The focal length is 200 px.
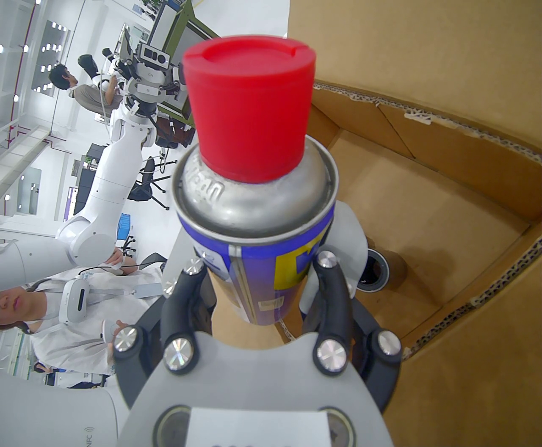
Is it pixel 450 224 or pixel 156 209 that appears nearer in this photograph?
pixel 450 224

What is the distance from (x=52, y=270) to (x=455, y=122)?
0.66m

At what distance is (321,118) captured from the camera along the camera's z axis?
0.33m

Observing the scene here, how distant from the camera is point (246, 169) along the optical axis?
0.197ft

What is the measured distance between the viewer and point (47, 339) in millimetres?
661

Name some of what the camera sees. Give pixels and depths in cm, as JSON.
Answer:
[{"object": "cardboard box", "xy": [423, 189], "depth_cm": 25.6}, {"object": "spray can", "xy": [254, 212], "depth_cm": 6.4}, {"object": "small brown tube", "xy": [374, 270], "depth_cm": 23.2}]

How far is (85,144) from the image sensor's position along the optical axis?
484.3 cm

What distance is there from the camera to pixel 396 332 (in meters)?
0.26

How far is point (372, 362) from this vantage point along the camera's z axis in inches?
2.49

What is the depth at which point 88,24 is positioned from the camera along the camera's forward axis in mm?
4034

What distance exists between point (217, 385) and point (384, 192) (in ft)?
1.06

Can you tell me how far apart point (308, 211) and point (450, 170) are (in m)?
0.24

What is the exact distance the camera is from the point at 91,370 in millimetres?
689

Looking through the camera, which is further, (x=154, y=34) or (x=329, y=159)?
(x=154, y=34)

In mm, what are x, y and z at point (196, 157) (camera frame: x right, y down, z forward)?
(-24, -21, 72)

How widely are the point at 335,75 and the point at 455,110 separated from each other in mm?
118

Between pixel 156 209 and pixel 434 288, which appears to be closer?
pixel 434 288

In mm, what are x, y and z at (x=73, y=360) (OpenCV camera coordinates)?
(-684, 518, 674)
